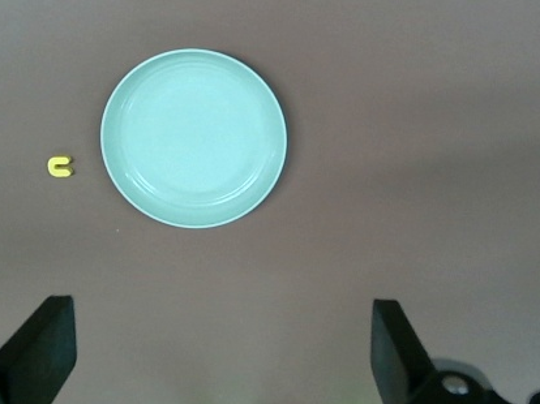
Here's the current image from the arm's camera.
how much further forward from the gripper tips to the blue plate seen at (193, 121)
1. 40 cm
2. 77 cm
1.
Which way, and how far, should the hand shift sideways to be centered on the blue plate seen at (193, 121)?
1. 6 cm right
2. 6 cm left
2.
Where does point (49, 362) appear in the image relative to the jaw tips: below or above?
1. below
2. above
1.
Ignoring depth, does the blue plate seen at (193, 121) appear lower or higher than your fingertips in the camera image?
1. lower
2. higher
2.
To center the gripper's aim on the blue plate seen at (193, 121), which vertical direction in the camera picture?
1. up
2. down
1.
